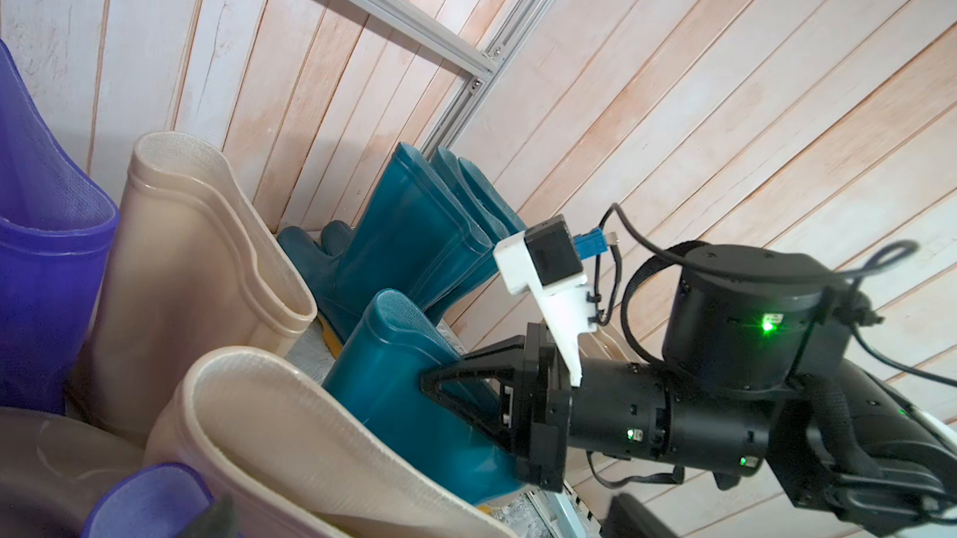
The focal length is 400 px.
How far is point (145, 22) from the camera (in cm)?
37.1
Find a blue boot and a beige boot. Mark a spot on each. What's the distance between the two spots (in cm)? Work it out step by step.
Blue boot: at (393, 347), depth ≈ 26.2 cm
Beige boot: at (204, 287), depth ≈ 26.6 cm
Gap across the image ≈ 13.2 cm
Depth gap = 26.6 − 26.2 = 0.4 cm
Total distance = √(gap across the image² + depth gap²) = √(13.2² + 0.4²) = 13.2 cm
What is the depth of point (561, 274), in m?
0.213
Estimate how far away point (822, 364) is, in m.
0.202
